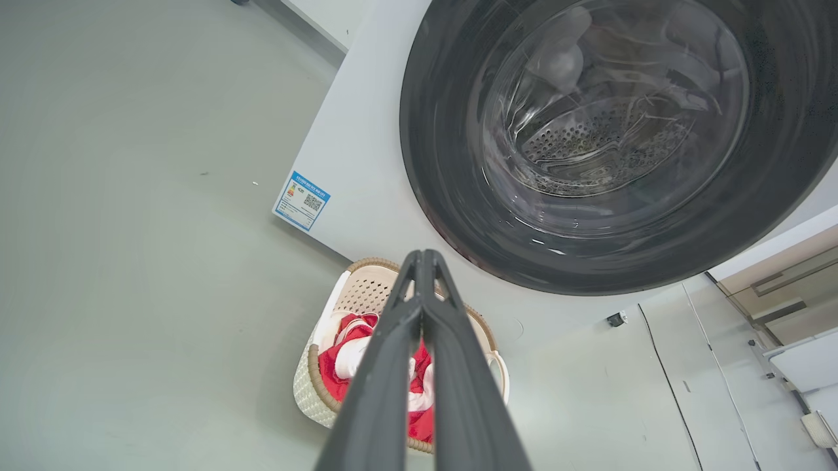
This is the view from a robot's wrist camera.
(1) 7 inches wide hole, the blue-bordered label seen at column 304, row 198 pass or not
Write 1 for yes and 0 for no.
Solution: 1
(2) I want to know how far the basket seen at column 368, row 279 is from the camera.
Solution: ~20.5 inches
